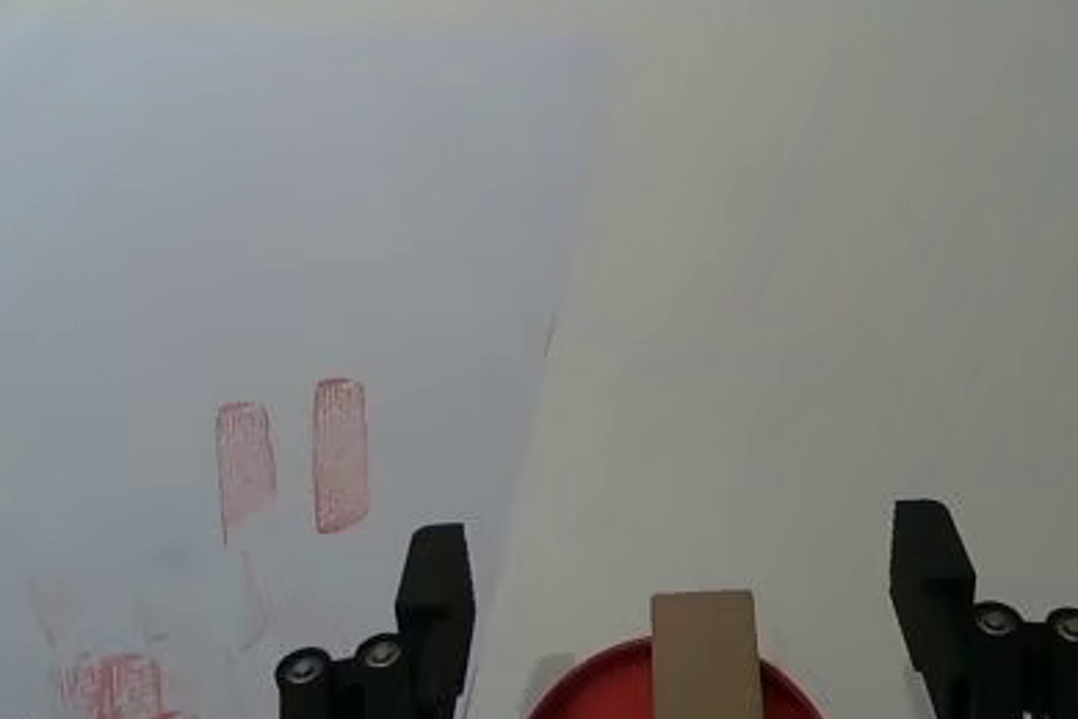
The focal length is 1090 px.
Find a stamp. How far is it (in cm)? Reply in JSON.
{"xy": [708, 678], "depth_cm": 20.8}
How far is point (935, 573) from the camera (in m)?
0.159
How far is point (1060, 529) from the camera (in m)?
0.277
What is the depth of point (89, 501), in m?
0.282
